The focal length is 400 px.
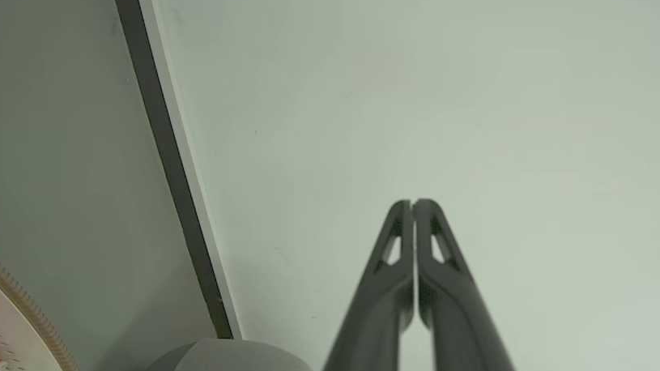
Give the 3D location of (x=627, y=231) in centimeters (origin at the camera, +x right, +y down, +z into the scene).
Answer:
(61.3, 9.7, 71.9)

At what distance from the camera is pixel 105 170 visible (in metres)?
0.71

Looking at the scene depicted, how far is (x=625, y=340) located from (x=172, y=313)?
105.7cm

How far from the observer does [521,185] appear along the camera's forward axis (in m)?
0.72

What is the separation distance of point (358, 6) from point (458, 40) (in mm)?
173

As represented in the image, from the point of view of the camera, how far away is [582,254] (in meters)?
0.77

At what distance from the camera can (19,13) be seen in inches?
21.89

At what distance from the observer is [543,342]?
0.91m

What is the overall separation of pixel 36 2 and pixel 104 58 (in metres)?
0.13

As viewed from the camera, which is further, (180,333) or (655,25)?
(180,333)

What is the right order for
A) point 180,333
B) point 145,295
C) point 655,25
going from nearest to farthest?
point 655,25 < point 145,295 < point 180,333

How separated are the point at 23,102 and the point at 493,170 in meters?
0.73

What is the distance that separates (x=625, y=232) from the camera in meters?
0.72

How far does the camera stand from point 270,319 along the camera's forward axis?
102.8 centimetres

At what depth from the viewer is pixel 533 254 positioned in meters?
0.79

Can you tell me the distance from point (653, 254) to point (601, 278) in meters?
0.12

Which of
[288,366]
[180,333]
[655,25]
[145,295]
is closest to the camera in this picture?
[655,25]

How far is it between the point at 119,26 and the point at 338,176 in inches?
17.80

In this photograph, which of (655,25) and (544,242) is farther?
(544,242)

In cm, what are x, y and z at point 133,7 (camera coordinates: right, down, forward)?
(-32.0, -29.4, 70.5)

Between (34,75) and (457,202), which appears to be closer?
(34,75)

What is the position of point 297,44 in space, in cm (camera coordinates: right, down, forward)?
(-5.2, -24.0, 68.5)

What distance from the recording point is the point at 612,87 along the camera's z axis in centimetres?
60.0
